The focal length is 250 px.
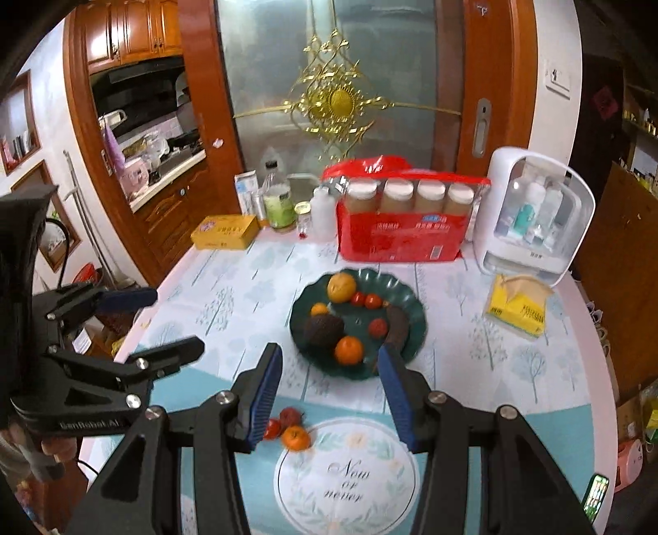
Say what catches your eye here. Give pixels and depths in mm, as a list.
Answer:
- dark green plate (413, 296): 454 mm

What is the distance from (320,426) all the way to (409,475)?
5.94 inches

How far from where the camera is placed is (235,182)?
0.65 m

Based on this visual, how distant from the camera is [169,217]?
129.4cm

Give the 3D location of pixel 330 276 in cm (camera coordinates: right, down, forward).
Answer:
(0.1, -1.3, 50.5)

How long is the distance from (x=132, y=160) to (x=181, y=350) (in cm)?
155.3

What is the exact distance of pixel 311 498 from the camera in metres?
0.25

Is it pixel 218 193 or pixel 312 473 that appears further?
pixel 218 193

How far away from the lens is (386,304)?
0.46m

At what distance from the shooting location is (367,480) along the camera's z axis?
0.26 metres

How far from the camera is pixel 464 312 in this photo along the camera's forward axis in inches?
17.60

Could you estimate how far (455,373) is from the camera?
36.4 centimetres

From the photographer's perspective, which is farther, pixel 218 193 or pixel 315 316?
pixel 218 193

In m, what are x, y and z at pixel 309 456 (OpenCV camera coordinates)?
(-0.028, 0.246, 0.295)

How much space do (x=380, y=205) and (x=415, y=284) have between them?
17.9 cm

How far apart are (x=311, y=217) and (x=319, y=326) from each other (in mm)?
318

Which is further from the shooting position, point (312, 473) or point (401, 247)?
point (401, 247)

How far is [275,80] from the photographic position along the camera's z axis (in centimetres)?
46.9
